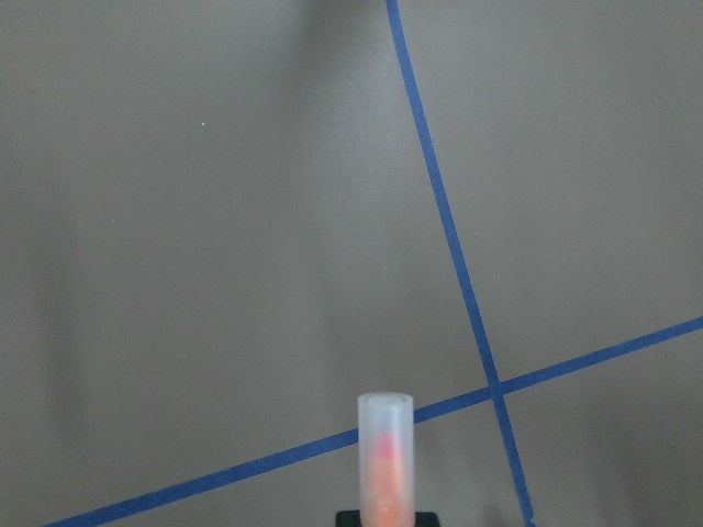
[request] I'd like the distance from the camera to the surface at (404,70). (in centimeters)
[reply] ~41.9cm
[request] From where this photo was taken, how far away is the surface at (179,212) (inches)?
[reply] ~14.2in
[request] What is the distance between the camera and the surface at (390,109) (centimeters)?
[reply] ~41.1cm
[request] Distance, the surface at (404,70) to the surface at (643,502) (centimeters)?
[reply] ~41.1cm
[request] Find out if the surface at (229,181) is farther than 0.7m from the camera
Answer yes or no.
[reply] No
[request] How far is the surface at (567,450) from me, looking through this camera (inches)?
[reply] ~16.2in
